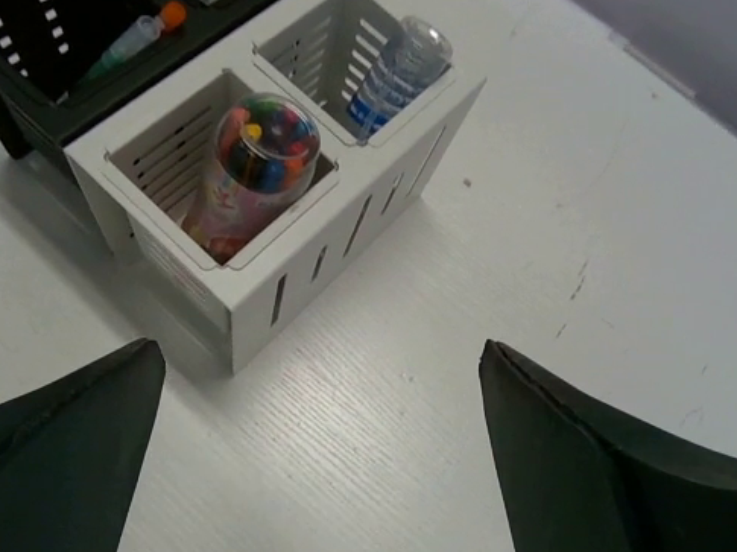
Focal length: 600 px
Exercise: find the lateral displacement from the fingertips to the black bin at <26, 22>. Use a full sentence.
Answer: The horizontal offset in the image from the tool tip to the black bin at <26, 22> is 16.4 centimetres to the left.
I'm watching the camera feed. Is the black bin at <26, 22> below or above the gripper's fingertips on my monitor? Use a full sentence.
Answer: The black bin at <26, 22> appears above the gripper's fingertips in the camera image.
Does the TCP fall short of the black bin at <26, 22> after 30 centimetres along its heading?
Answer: no
